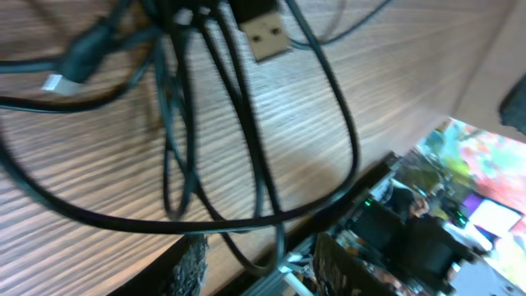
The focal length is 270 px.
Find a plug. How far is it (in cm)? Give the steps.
Location: (256, 15)
Opposite edges: (243, 31), (280, 18)
Size in the image = √((280 − 243)² + (31 − 18)²) = 39 px
Physical size ≈ 1.2 cm
Distance from the camera = focal length × physical size / size in the image = 270 × 1.2 / 39 = 8.3 cm
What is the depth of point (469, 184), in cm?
211.3
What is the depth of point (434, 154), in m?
2.239
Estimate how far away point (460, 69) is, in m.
0.522
